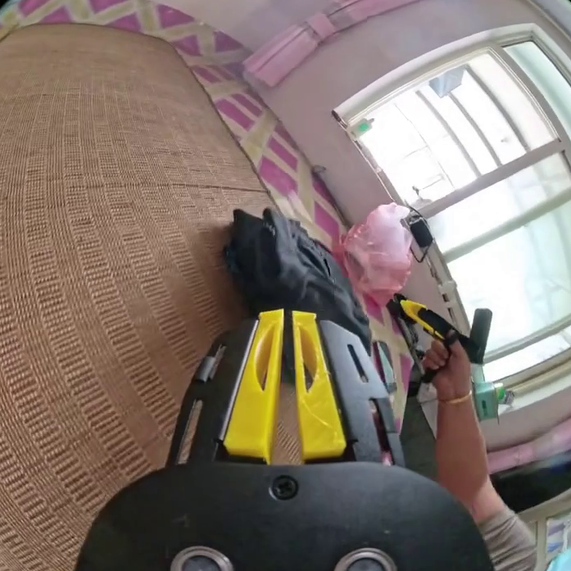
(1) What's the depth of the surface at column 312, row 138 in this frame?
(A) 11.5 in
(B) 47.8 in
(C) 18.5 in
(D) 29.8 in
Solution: (B)
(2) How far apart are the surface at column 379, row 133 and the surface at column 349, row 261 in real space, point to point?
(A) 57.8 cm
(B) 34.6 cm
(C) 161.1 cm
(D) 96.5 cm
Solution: (D)
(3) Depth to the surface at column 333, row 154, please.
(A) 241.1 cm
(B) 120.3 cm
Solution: (B)
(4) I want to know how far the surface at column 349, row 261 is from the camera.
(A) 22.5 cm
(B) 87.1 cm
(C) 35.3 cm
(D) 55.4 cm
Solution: (B)
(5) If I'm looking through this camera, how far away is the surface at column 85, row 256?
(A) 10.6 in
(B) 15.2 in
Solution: (A)
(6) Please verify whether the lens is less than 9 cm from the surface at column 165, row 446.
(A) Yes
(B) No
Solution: (B)
